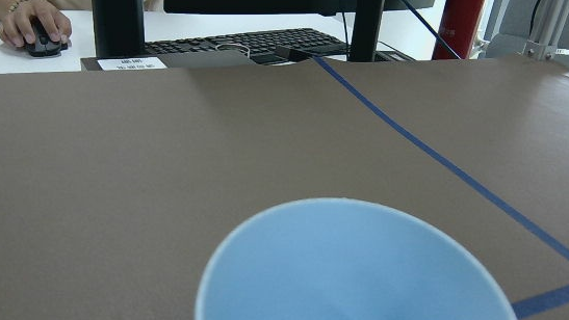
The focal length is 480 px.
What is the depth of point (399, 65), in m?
0.649
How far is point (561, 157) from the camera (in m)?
0.448
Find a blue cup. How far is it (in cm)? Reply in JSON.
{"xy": [376, 310], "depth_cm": 18.6}
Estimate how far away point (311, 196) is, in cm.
33.9
